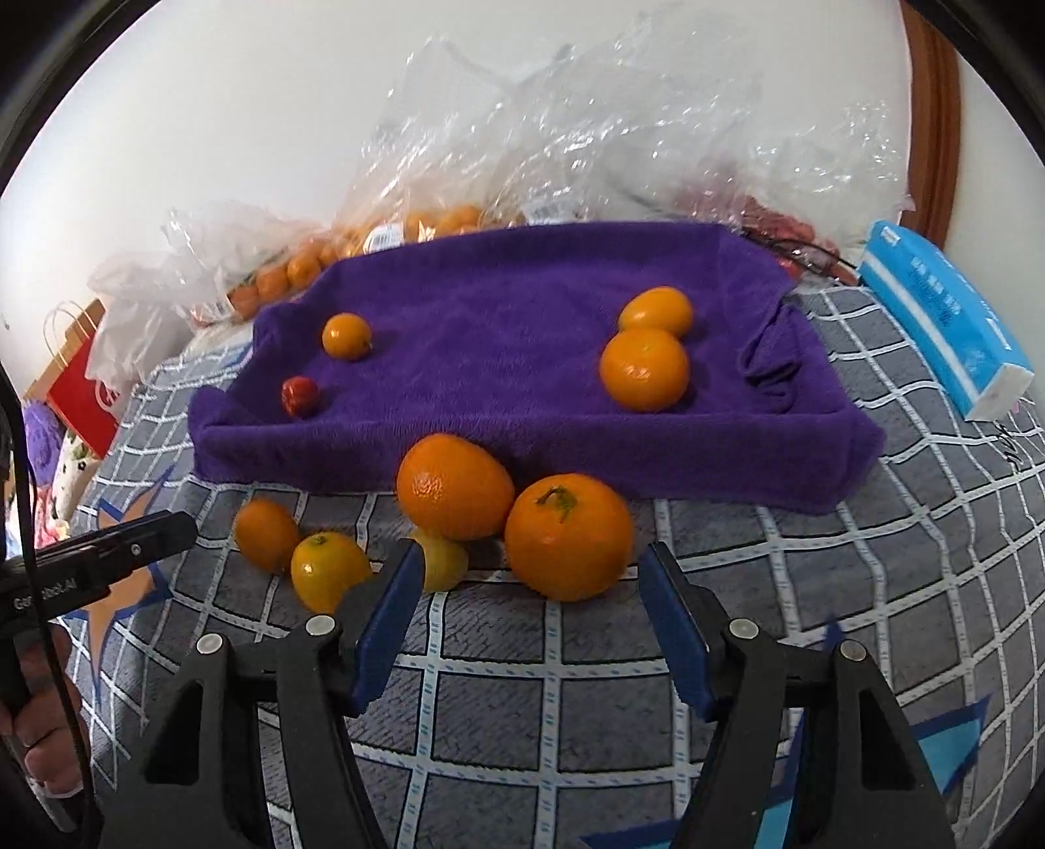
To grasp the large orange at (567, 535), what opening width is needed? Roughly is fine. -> 41 mm
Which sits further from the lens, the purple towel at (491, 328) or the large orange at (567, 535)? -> The purple towel
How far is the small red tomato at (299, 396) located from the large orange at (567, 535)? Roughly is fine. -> 178 mm
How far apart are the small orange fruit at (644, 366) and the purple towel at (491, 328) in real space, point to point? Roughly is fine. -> 115 mm
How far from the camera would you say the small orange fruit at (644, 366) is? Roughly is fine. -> 165 mm
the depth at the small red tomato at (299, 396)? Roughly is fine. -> 205 mm
